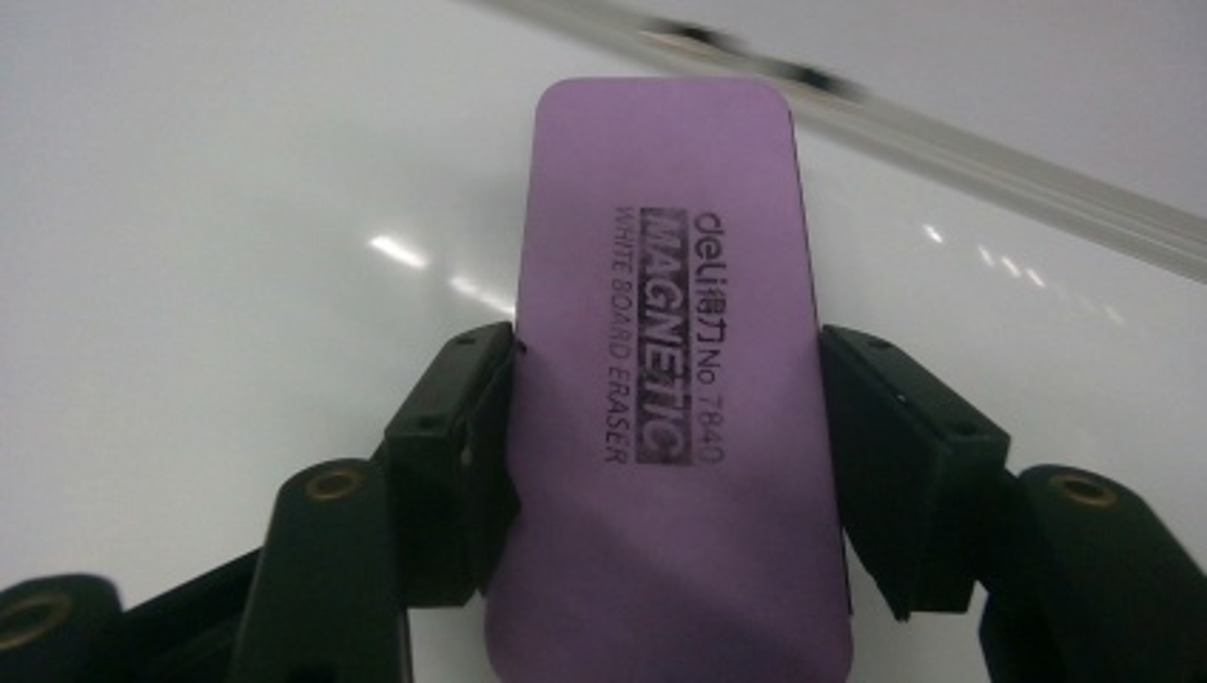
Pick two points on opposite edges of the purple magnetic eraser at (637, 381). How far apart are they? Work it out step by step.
Real span ≈ 4.3 cm
Opposite edges: (516, 381), (821, 381)
Span in pixels = 821 − 516 = 305 px
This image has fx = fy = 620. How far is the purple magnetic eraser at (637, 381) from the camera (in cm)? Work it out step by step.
Distance = focal length × real span ÷ span in pixels = 620 × 4.3 ÷ 305 = 8.7 cm
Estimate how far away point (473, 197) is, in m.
0.146
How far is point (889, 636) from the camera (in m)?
0.111
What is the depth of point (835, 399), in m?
0.085
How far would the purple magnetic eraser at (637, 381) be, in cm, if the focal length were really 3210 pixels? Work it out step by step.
Distance = focal length × real span ÷ span in pixels = 3210 × 4.3 ÷ 305 = 45.3 cm
